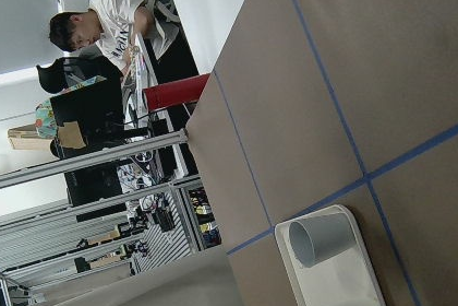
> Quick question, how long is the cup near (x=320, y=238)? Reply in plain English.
Lengthwise, the cup near (x=320, y=238) comes in at around 95 mm.
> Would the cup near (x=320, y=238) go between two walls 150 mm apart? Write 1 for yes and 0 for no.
1
